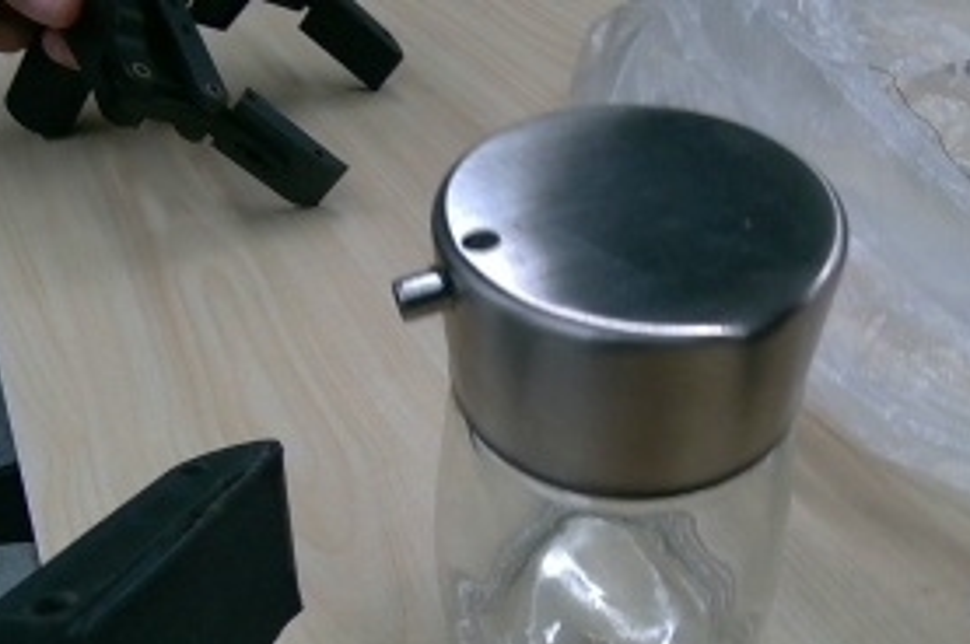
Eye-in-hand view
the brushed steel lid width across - 4.6 centimeters.
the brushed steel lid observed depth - 8.4 centimeters.
